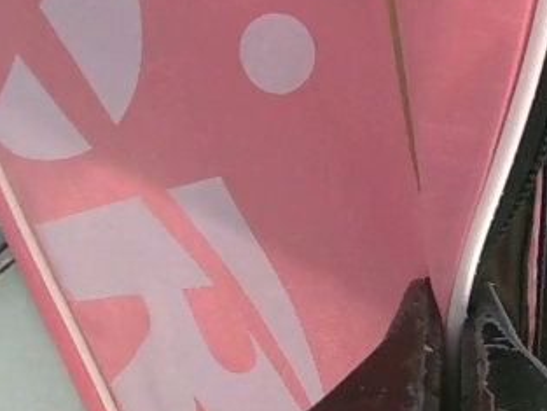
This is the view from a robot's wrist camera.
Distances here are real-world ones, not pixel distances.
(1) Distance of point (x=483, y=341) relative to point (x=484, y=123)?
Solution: 34 millimeters
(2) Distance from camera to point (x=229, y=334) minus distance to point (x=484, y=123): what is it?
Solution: 113 millimeters
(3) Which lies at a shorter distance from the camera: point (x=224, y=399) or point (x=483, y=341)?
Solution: Point (x=483, y=341)
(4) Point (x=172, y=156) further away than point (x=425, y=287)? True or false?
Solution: True
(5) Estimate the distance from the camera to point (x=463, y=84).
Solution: 120 millimeters
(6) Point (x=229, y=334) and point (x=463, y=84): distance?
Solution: 129 millimeters
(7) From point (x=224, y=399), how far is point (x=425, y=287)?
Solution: 119 millimeters
